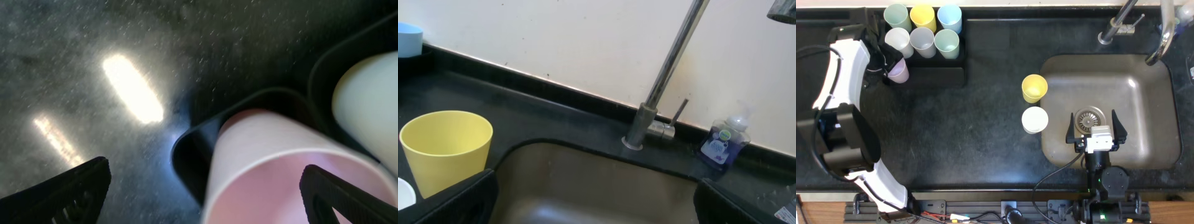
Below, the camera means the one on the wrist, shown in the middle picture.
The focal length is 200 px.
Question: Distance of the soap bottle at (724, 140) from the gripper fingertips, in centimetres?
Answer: Roughly 42.2 cm.

